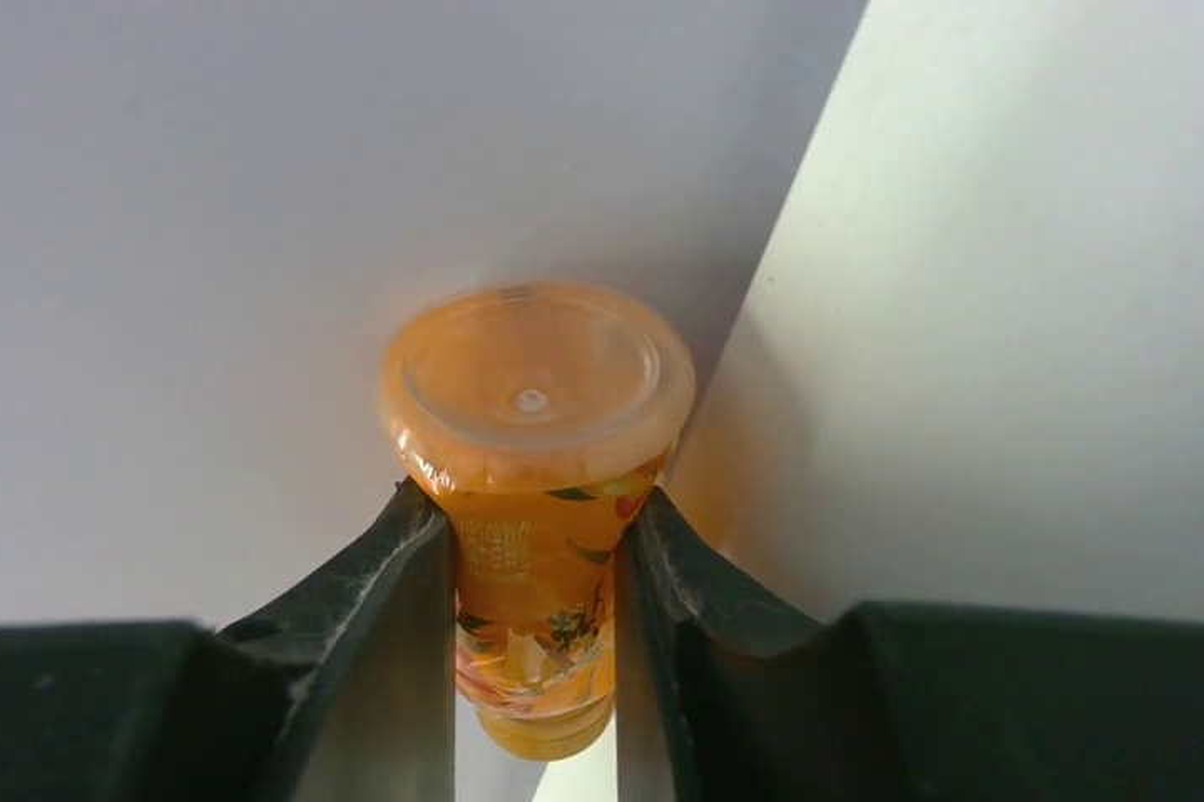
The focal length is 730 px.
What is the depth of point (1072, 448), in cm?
6.8
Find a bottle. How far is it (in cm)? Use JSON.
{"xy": [535, 371], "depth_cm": 12.6}
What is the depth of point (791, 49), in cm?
12.6
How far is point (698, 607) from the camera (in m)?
0.084
